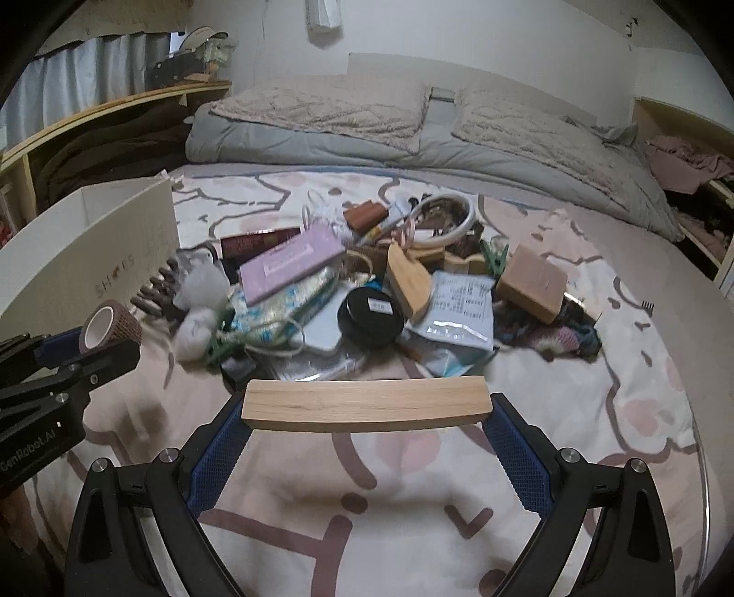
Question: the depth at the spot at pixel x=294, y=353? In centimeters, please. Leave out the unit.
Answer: 19.2

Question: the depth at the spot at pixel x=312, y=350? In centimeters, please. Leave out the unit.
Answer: 19.5

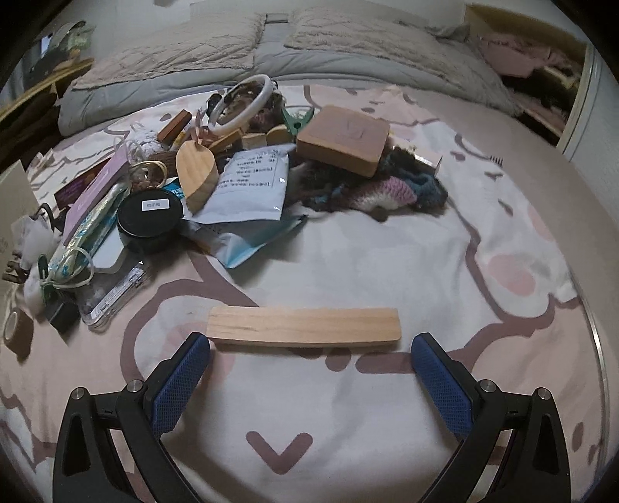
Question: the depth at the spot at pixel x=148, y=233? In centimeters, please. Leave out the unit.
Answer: 12.0

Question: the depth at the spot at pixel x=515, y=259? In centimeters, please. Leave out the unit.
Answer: 14.9

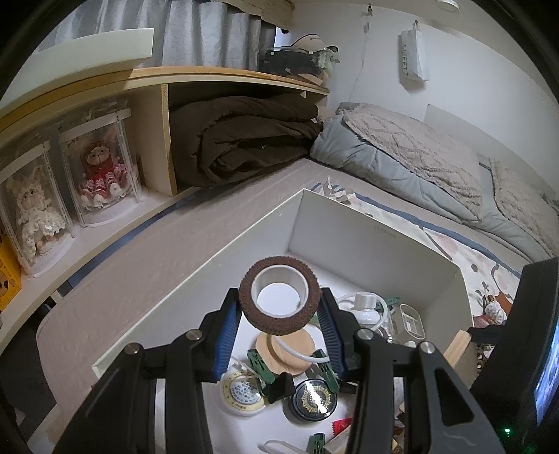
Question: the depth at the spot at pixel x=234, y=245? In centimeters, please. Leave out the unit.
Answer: 18.6

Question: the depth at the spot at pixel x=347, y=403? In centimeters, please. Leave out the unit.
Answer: 17.6

